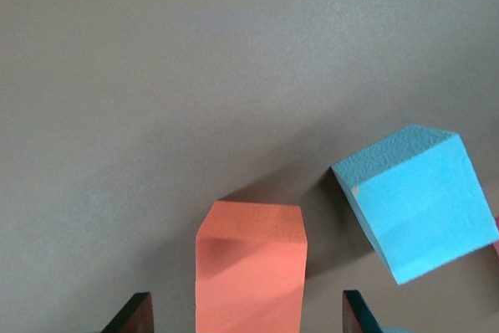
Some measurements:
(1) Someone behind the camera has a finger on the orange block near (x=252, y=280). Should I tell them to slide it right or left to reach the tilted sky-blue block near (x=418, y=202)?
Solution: right
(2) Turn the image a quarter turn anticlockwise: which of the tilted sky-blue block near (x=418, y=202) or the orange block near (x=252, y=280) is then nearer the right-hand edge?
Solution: the orange block
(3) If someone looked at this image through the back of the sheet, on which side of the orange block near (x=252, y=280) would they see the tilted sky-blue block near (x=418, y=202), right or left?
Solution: left
